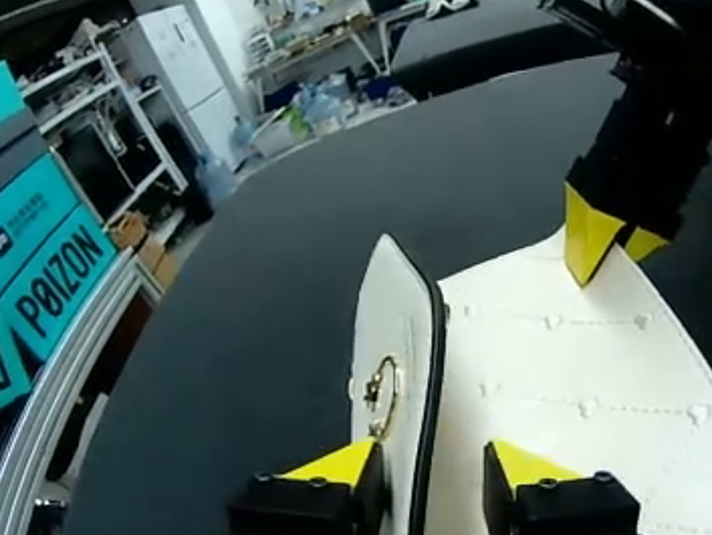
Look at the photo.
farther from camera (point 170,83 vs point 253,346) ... point 170,83
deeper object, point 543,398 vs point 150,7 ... point 150,7
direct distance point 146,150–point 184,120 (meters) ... 0.50
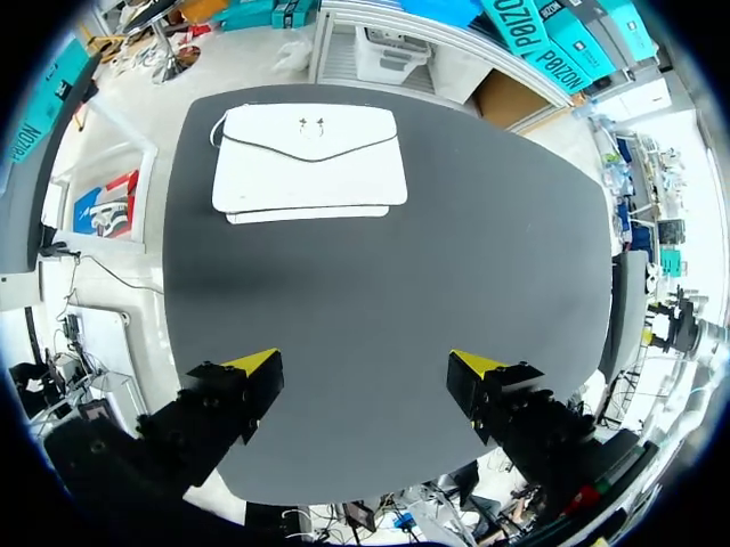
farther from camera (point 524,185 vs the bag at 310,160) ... point 524,185
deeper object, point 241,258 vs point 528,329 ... point 528,329
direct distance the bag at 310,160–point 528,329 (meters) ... 0.46
